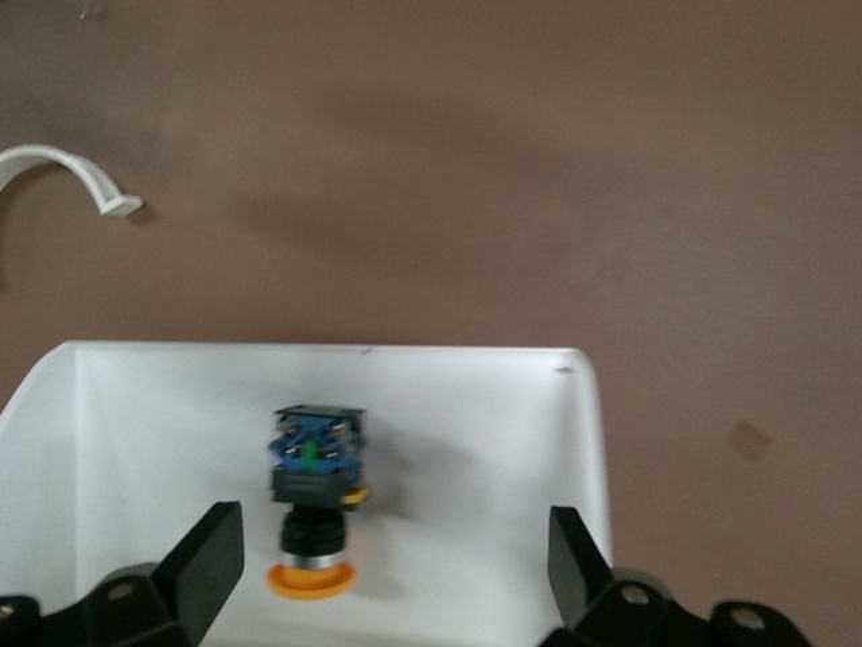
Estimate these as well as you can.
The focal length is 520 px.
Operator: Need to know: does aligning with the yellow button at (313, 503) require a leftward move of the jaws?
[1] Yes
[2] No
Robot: 1
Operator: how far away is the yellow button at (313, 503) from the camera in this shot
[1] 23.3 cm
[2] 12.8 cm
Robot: 1
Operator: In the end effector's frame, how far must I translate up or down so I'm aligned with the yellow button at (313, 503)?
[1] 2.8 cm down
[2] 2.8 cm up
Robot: 1
